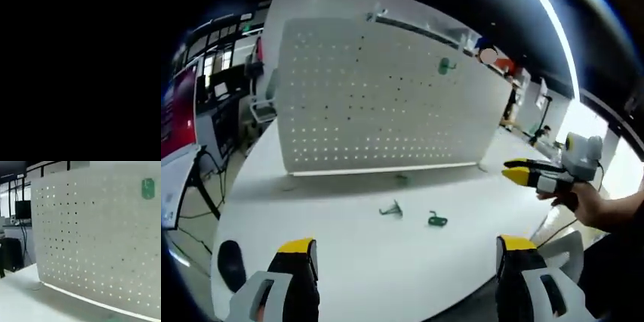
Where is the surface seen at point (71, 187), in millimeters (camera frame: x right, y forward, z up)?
(-27, 384, 140)

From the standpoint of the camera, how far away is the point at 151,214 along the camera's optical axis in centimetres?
28.2

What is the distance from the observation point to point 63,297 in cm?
46.3

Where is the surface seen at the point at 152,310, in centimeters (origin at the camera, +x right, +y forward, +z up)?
(17.4, 31.9, -16.5)

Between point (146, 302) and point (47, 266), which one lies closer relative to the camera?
point (146, 302)

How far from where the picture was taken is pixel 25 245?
2.579 m

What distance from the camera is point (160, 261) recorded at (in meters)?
0.289

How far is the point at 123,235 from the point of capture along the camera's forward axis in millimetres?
329

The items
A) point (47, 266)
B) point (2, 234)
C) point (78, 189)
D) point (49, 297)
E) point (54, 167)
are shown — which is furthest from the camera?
point (54, 167)

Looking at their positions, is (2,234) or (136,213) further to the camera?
(2,234)

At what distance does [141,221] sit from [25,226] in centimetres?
263.4

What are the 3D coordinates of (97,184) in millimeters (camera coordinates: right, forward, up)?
(36, 340, 132)

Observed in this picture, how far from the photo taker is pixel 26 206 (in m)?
2.827

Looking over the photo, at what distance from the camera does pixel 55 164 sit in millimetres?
4220

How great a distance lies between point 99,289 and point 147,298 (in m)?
0.133

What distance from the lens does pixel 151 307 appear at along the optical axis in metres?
0.318

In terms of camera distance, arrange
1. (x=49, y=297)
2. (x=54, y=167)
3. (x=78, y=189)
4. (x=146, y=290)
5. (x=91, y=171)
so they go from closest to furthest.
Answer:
(x=146, y=290), (x=91, y=171), (x=78, y=189), (x=49, y=297), (x=54, y=167)

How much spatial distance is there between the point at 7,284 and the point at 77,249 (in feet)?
1.175

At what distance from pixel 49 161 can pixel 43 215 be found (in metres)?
4.591

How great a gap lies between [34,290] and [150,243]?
0.413 metres

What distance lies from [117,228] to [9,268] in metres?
2.630

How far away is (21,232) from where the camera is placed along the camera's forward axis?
264.4 cm

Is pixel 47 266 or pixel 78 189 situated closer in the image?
pixel 78 189
